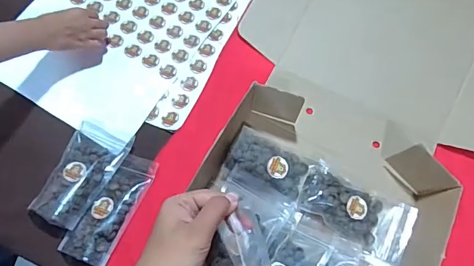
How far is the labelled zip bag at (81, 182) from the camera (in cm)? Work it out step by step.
Edge pixels: (108, 132), (49, 224)
True span ≈ 17.1 cm
Span in pixels = √((108 - 49)² + (224 - 132)²) = 109 px
Focal length ≈ 410 px
Distance = focal length · true span / span in pixels = 410 · 17.1 / 109 = 64.3 cm
